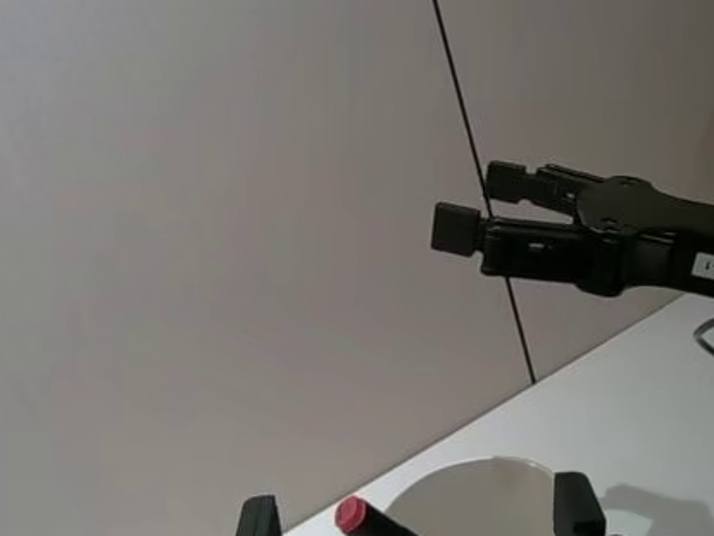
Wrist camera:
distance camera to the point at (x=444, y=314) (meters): 0.573
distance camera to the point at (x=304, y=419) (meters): 0.522
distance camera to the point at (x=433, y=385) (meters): 0.576
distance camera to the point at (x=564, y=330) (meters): 0.640
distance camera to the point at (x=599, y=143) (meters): 0.627
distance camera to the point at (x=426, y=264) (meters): 0.561
